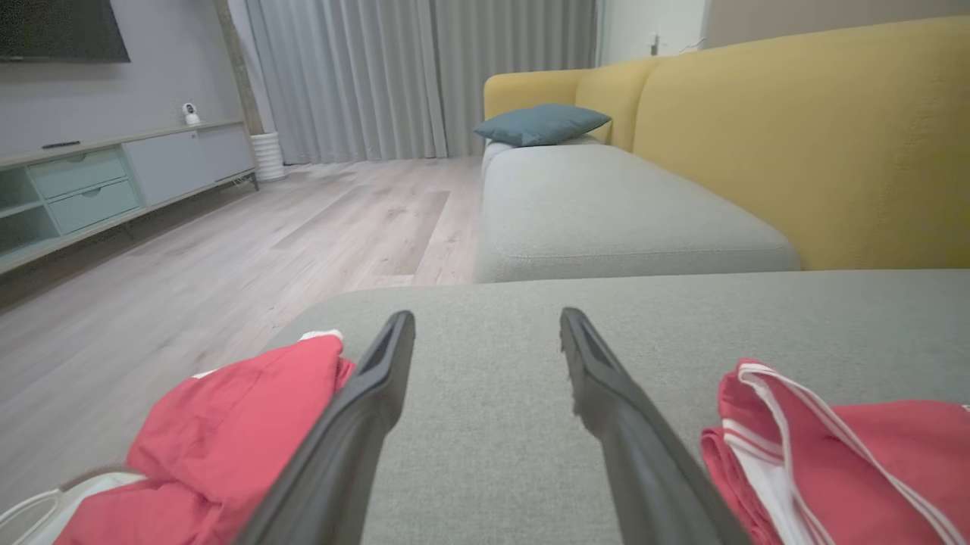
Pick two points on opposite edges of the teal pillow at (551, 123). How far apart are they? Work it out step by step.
Real span ≈ 64.7 cm
Edges: (474, 129), (610, 120)
Span in the image = sqrt((610 - 474)^2 + (129 - 120)^2) = 136 px
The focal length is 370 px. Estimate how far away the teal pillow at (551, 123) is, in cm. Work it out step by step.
Distance from the camera = focal length * real span / span in the image = 370 * 64.7 / 136 = 176.0 cm
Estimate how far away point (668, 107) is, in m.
1.203
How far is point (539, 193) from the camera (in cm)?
85.4
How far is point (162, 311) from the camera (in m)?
1.203
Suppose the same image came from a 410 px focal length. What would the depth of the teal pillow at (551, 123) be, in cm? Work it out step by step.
Distance from the camera = focal length * real span / span in the image = 410 * 64.7 / 136 = 195.1 cm
